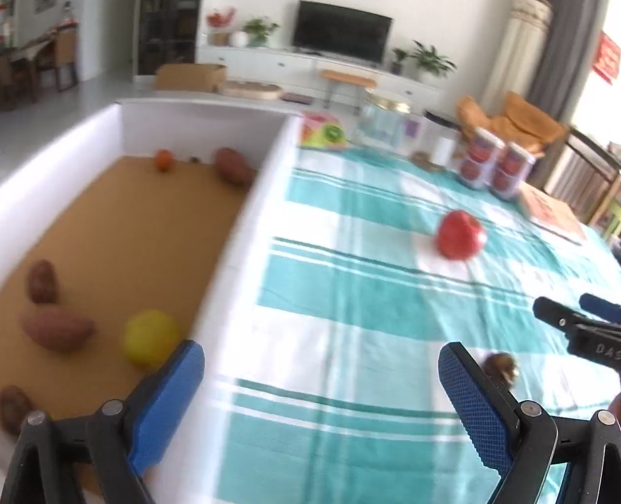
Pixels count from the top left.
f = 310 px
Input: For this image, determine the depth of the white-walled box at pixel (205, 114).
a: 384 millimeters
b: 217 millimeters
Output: a: 384 millimeters
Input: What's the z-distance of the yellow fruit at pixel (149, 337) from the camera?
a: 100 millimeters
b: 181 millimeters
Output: b: 181 millimeters
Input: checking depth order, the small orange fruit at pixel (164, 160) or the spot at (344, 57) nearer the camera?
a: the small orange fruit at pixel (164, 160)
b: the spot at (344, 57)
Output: a: the small orange fruit at pixel (164, 160)
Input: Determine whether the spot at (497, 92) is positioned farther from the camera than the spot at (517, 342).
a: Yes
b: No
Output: a: Yes
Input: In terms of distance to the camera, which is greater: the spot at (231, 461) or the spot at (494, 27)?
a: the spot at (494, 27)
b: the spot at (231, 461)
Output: a: the spot at (494, 27)
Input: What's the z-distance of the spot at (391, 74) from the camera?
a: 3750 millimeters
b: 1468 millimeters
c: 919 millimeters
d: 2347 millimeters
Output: d: 2347 millimeters
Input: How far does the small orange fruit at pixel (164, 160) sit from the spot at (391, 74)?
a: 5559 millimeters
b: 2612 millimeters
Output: b: 2612 millimeters
